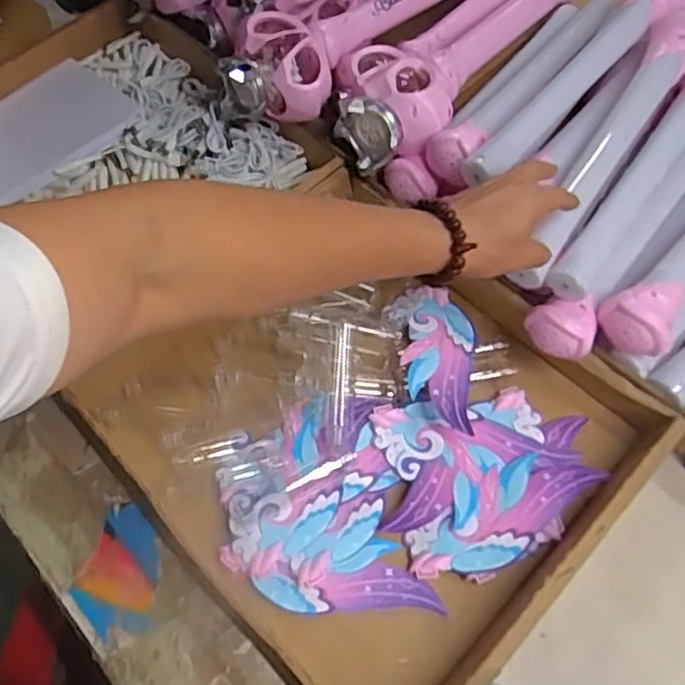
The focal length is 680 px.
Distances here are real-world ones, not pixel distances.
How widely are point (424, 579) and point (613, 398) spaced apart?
23.3 cm

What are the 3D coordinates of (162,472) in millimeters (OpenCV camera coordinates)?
(-148, 106, 563)

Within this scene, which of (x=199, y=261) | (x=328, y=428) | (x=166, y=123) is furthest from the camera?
(x=166, y=123)

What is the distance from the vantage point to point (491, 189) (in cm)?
48.2

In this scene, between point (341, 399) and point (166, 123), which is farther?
point (166, 123)

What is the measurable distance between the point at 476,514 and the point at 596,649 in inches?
4.98

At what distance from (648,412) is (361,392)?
0.805 ft

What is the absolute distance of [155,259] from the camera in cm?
31.7

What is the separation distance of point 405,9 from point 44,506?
626 millimetres

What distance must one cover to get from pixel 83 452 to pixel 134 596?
0.13 metres

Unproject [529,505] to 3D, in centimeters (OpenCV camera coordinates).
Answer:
(14.5, 12.6, 56.2)

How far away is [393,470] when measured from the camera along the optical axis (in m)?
0.58

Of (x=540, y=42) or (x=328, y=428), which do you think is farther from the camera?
(x=540, y=42)

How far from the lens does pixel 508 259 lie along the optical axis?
0.48m

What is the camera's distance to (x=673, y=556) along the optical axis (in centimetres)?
59.4

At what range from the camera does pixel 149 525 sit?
0.57 meters

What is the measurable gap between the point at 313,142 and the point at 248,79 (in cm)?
10.5

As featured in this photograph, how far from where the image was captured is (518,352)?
64.0 centimetres

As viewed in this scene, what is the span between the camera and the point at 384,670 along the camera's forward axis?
52.3 centimetres

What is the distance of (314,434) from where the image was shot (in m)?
0.60

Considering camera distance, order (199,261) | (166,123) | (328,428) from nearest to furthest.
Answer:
(199,261) < (328,428) < (166,123)

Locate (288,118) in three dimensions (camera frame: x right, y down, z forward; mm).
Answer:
(-56, -233, 689)

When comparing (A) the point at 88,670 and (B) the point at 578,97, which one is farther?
(A) the point at 88,670
